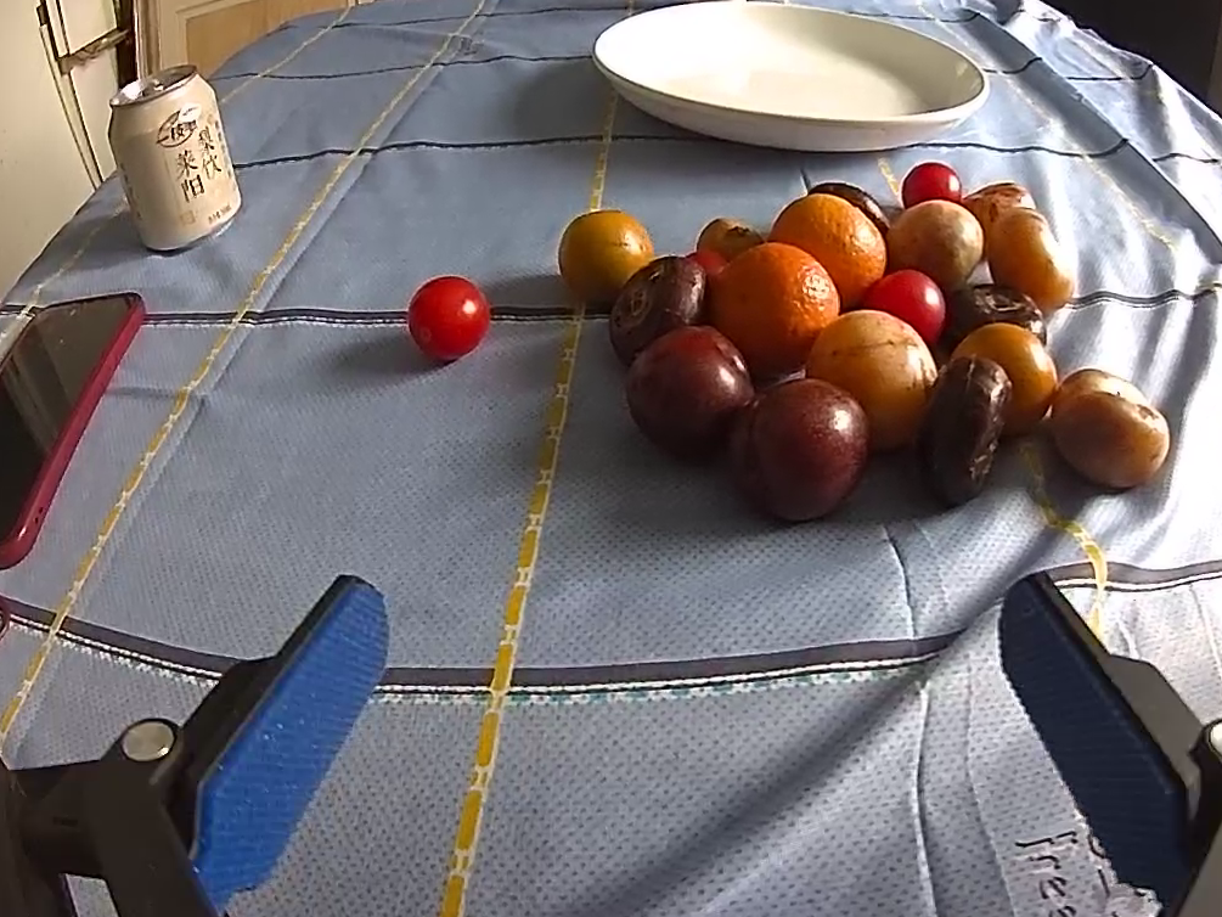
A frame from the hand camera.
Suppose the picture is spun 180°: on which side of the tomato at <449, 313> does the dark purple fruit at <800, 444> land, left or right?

left

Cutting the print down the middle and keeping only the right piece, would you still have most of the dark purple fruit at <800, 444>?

yes

